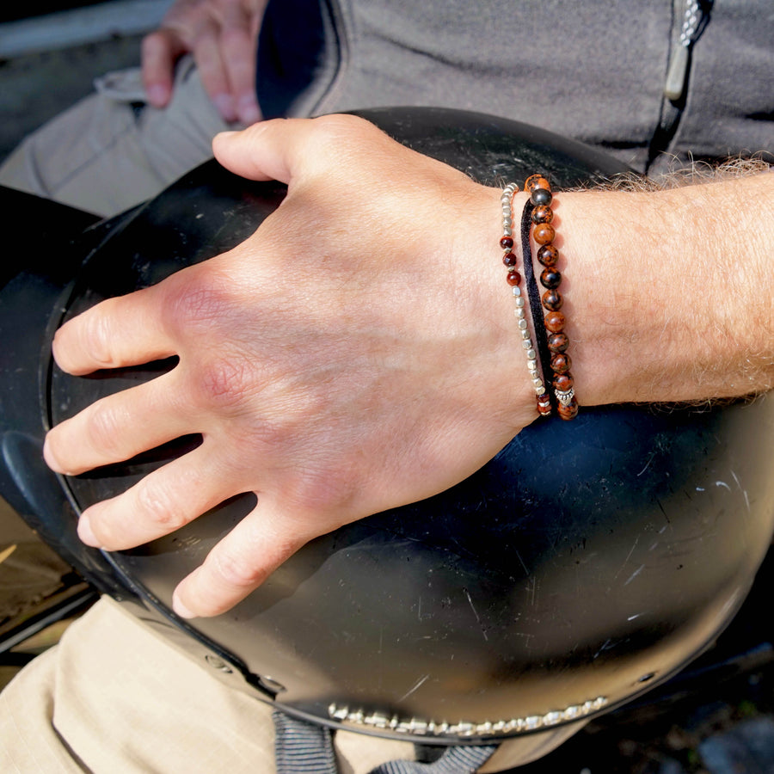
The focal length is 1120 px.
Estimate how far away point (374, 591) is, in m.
0.326
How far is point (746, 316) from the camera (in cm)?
32.1
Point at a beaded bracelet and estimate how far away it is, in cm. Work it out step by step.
Pixel: (551, 293)
Endpoints: (536, 175), (568, 419)
Size in pixels = sqrt((568 - 536)**2 + (419 - 175)**2) = 246 px
Actual size ~ 6.8 cm
Distance = focal length * actual size / size in pixels = 1120 * 6.8 / 246 = 31.0 cm
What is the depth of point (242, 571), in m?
0.314
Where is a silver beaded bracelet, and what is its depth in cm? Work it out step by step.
Pixel: (520, 300)
Endpoints: (503, 188), (541, 414)
Size in pixels = sqrt((541 - 503)**2 + (414 - 188)**2) = 229 px
Actual size ~ 6.3 cm
Distance = focal length * actual size / size in pixels = 1120 * 6.3 / 229 = 30.8 cm
